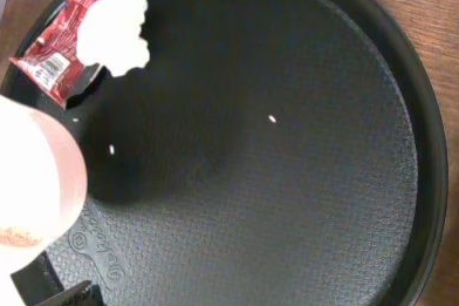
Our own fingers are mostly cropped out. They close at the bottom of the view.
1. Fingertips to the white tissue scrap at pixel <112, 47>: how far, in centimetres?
approx. 25.6 centimetres
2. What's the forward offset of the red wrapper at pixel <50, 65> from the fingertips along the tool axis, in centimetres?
approx. 23.5 centimetres
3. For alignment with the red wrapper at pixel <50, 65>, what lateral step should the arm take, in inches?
7.3 inches to the left
